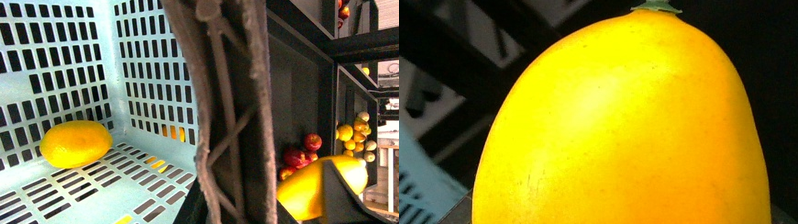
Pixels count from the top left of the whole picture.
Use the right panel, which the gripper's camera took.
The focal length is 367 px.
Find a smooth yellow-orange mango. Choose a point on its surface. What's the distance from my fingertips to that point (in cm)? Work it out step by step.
Where the fingertips would meet: pixel (612, 187), depth ≈ 10.0 cm
Smooth yellow-orange mango: pixel (625, 184), depth ≈ 6.1 cm
Forward = object depth - fingertip depth = 6.1 - 10.0 = -3.9 cm
Right of the fingertips ≈ -0.1 cm
Down from the fingertips ≈ -0.9 cm
Straight-line distance = √(forward² + right² + down²) = √((-3.9)² + (-0.1)² + (-0.9)²) = 4.0 cm
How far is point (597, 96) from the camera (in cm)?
6.4
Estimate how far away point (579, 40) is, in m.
0.075
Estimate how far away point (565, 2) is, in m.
0.831
